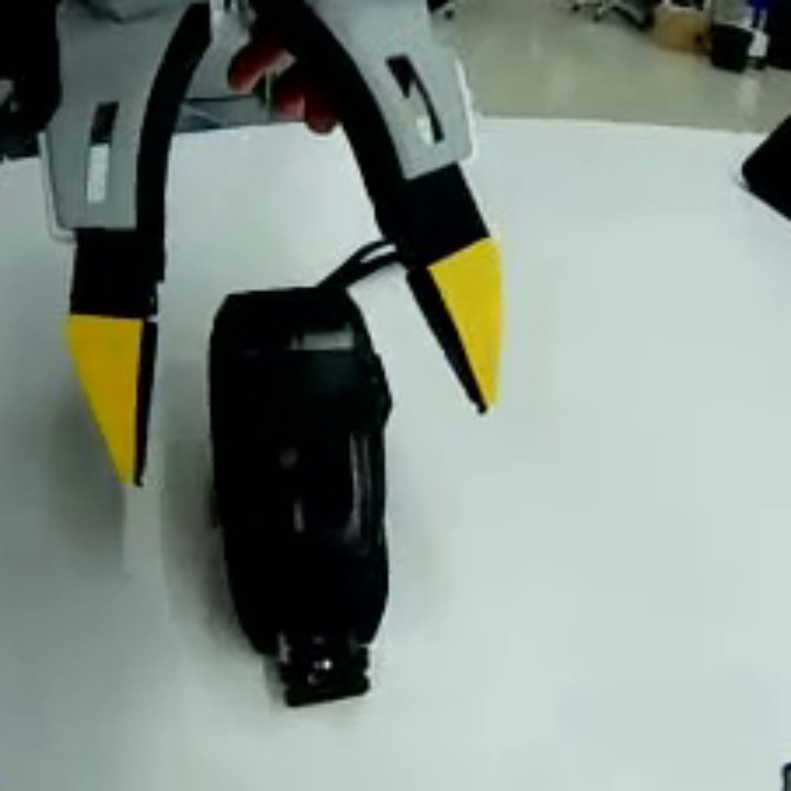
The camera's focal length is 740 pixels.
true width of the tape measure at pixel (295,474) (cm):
4.2
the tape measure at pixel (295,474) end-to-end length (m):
0.114
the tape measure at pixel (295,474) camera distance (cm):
17.8
